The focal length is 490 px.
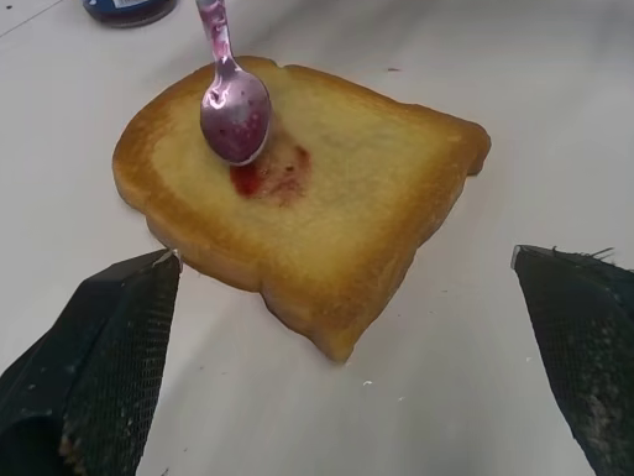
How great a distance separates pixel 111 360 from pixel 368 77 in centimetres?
22.1

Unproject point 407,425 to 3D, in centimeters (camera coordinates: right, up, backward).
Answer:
(2.9, -6.0, -15.7)

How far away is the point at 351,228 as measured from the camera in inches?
6.80

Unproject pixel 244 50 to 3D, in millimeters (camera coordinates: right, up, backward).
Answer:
(-42, 108, -276)

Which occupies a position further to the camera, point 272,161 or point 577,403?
point 272,161

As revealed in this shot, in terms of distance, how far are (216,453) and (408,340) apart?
0.073m

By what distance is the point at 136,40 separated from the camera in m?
0.286

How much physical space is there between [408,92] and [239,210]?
121 millimetres

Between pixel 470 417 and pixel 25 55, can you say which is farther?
pixel 25 55

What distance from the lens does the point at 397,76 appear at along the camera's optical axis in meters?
0.256

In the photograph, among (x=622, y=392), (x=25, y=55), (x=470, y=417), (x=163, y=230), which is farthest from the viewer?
(x=25, y=55)

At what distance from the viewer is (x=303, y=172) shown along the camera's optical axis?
0.190 meters

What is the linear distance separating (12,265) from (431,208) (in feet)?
0.558

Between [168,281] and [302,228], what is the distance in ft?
0.271

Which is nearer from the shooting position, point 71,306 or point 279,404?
point 71,306

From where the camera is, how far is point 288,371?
0.169 m

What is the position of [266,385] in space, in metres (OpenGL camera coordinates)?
(-0.017, -0.050, -0.166)

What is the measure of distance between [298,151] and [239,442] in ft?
0.357

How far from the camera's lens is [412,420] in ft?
0.518

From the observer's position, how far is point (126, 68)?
271mm

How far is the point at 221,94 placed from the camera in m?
0.180

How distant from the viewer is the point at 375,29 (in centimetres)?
28.1

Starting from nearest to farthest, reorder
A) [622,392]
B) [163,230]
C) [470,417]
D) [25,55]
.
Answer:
[622,392]
[470,417]
[163,230]
[25,55]
